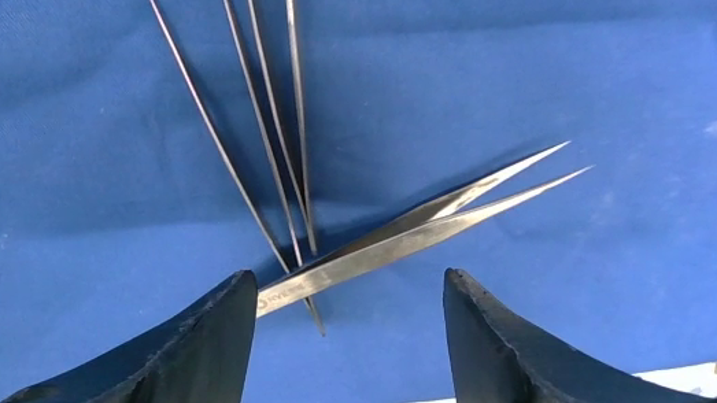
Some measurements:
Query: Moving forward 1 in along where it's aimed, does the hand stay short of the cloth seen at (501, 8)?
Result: Yes.
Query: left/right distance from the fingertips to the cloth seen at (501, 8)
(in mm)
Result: 42 mm right.
